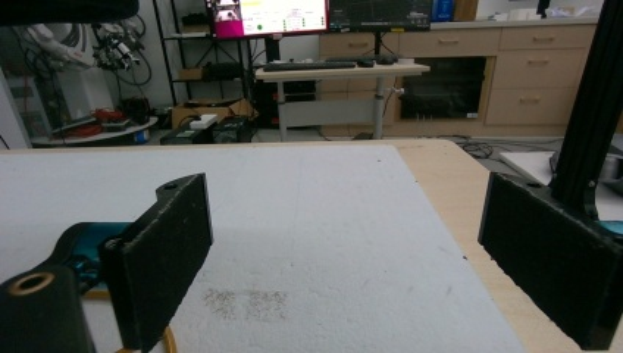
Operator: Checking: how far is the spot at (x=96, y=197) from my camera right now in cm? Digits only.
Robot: 33.0
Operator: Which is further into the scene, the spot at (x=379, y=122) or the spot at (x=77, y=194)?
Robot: spot at (x=379, y=122)
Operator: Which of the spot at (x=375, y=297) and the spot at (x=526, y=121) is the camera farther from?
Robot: spot at (x=526, y=121)
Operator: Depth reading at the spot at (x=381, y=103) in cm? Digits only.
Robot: 192.4
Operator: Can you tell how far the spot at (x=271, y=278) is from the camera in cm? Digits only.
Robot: 20.9
